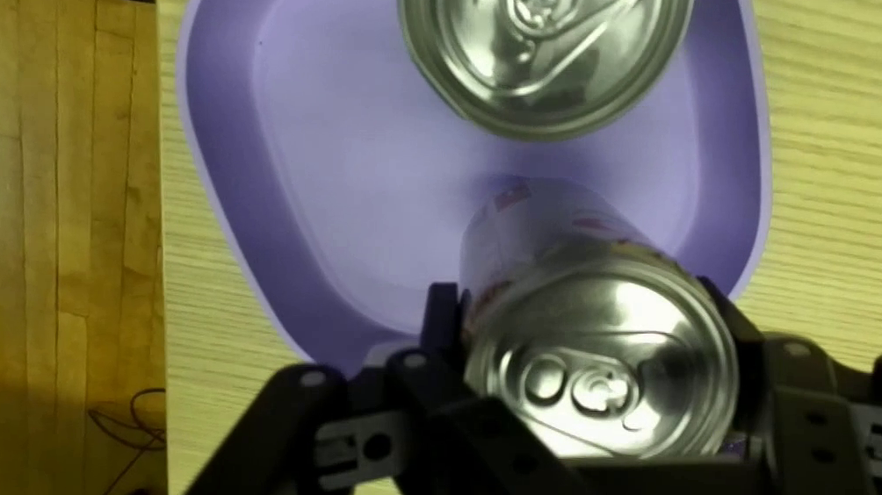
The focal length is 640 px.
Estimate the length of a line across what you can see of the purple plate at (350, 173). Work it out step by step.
Real size ≈ 18.7 cm
Edge pixels: (194, 155), (769, 155)
Apparent size = 769 − 194 = 575 px
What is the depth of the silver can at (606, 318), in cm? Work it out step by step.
Real size ≈ 5.2 cm
Edge pixels: (466, 318), (721, 318)
Apparent size = 721 − 466 = 255 px
Depth = focal length × real size / apparent size = 640 × 5.2 / 255 = 13.1 cm
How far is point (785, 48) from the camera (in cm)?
21.8
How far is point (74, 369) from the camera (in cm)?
121.6
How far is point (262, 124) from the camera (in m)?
0.23
